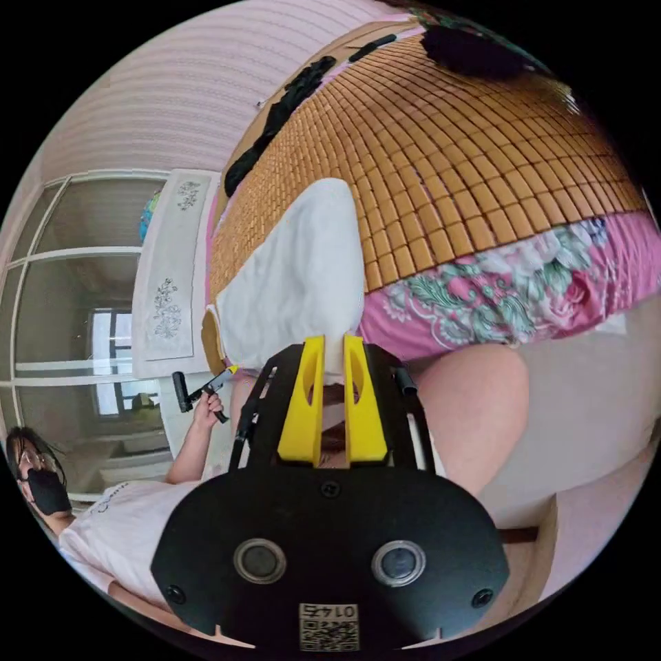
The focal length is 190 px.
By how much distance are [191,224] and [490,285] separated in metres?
1.929

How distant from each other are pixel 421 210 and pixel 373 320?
0.546 ft

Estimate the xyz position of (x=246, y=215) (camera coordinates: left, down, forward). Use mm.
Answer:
(351, -498, 660)

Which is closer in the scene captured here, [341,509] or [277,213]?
[341,509]

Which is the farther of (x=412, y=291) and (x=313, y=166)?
(x=313, y=166)

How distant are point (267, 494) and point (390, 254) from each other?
0.271 meters

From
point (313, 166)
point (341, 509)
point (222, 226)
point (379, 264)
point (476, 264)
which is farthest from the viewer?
point (222, 226)

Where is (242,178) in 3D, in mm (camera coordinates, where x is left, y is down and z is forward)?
(500, -878, 789)

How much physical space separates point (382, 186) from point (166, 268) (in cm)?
157.7

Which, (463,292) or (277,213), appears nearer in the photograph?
(463,292)

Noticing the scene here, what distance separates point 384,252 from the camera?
9.74 inches

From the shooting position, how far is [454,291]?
190mm

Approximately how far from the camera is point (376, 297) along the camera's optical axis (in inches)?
10.36

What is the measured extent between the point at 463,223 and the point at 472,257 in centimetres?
4.3

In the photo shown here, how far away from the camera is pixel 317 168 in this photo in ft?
1.153

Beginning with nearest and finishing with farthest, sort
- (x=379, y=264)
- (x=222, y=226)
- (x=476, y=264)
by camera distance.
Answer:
1. (x=476, y=264)
2. (x=379, y=264)
3. (x=222, y=226)

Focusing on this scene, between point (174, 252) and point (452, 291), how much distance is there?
5.736 feet

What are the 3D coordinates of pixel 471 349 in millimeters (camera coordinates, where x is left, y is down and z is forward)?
(-157, 14, 182)

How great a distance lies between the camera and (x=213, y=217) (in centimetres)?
126.3

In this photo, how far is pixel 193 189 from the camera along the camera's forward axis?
1.207 metres

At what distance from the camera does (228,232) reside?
86.4 cm

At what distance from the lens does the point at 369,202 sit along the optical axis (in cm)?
26.0

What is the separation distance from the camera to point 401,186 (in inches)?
8.62
